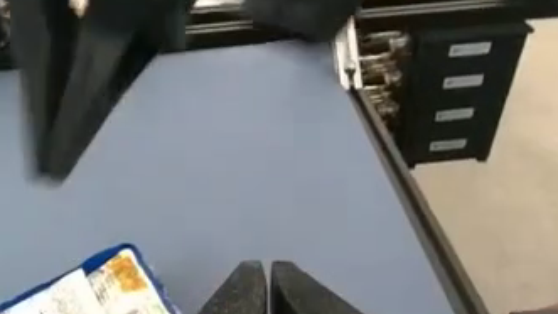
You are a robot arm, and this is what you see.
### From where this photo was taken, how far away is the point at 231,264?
The camera is 14 inches from the point at 231,264.

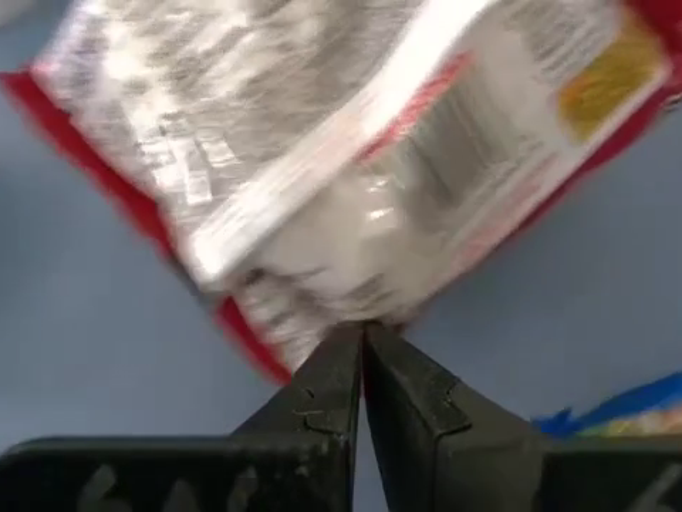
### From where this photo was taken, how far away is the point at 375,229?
The camera is 4 inches from the point at 375,229.

